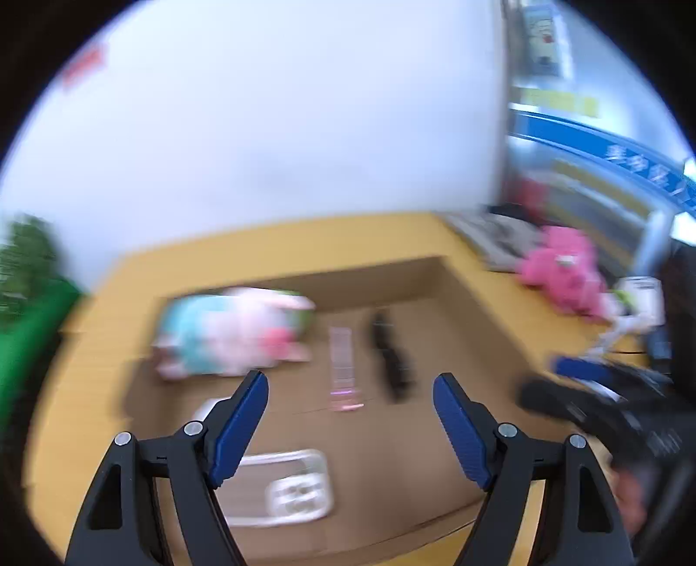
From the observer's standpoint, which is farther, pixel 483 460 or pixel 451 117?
pixel 451 117

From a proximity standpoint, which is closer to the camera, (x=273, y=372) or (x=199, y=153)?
(x=273, y=372)

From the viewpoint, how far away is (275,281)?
355 millimetres

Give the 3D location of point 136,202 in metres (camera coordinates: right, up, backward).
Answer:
(-0.642, 0.300, -0.577)

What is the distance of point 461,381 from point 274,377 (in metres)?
0.234

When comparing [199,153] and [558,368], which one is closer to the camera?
[558,368]

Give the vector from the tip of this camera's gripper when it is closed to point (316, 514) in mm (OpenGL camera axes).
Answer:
(-29, -152, -50)

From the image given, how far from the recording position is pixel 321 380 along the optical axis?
1.028 ft

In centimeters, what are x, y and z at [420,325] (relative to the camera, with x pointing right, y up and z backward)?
(10.7, -3.5, -39.0)

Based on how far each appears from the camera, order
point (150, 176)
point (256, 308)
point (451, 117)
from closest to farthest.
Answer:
point (256, 308) < point (150, 176) < point (451, 117)

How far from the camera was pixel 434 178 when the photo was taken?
0.778m

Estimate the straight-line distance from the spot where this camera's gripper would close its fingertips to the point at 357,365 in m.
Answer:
0.206

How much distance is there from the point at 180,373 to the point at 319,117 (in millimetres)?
676

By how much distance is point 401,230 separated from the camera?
685 mm

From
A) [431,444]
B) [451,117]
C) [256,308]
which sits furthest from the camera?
[451,117]

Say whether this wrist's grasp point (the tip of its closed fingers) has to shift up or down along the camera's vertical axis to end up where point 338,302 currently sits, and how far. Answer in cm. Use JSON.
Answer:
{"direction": "up", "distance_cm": 3.4}

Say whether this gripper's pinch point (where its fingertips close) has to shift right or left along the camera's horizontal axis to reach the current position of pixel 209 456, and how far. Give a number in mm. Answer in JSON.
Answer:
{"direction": "left", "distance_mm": 38}

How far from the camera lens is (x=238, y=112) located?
0.527m

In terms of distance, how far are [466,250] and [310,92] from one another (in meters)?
0.579

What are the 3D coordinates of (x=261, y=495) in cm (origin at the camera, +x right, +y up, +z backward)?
(-8.3, -18.4, -19.7)

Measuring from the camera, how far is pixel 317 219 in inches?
29.82

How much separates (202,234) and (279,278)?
1.742 feet

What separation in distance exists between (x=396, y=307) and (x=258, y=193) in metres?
0.532

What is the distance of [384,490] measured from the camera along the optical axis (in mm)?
207

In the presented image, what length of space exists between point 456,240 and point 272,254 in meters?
0.465

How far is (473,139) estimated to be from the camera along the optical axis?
27.81 inches

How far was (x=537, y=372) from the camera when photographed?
0.233m
